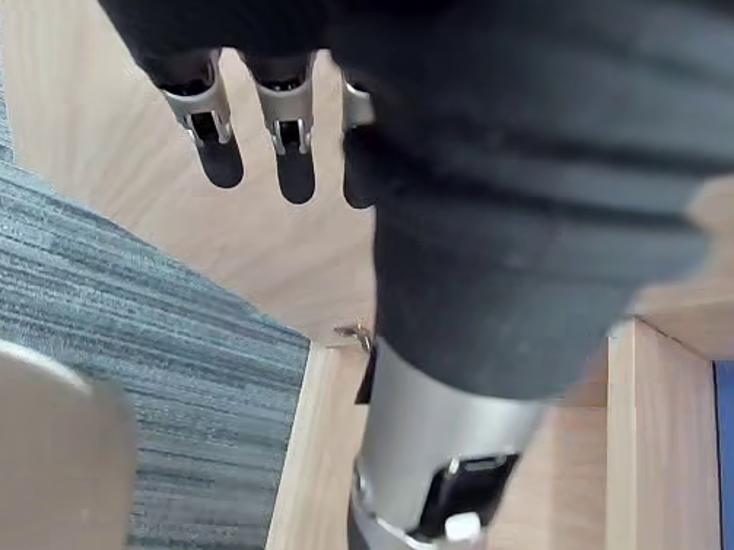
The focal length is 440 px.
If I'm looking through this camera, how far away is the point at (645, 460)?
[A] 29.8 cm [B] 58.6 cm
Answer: [A]
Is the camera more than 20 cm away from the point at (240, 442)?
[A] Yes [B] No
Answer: [A]
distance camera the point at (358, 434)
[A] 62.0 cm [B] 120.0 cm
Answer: [A]
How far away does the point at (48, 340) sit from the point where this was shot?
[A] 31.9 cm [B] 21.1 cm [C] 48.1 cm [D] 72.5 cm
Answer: [C]
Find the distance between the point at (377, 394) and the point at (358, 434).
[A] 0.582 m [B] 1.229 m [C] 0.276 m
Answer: [A]
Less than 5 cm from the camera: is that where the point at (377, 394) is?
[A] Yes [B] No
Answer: [B]
